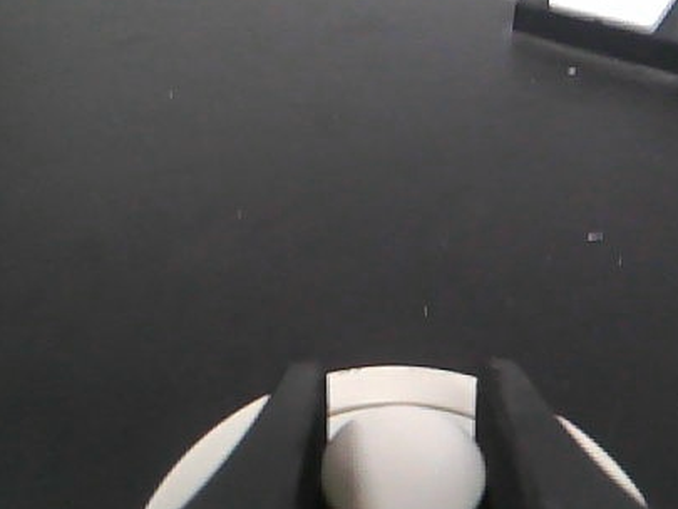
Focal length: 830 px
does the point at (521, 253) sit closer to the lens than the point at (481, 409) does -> No.
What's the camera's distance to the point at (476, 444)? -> Approximately 11.2 centimetres.
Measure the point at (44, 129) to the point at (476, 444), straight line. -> Approximately 44.9 centimetres.
